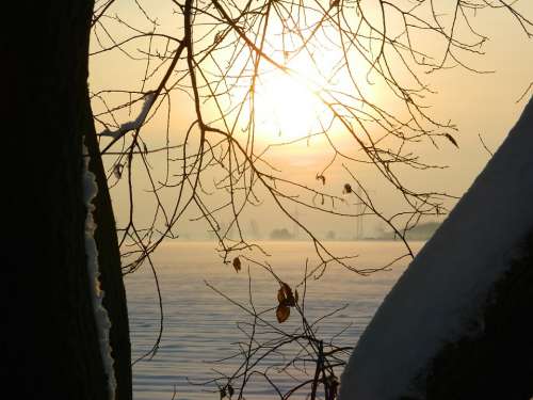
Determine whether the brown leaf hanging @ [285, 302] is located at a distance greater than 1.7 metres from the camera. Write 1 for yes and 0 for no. 1
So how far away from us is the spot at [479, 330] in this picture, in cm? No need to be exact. Around 167 centimetres.
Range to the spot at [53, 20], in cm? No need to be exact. Around 182 centimetres.
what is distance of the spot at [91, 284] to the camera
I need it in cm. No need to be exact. Around 190 centimetres.
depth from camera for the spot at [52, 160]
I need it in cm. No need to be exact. Around 183 centimetres.
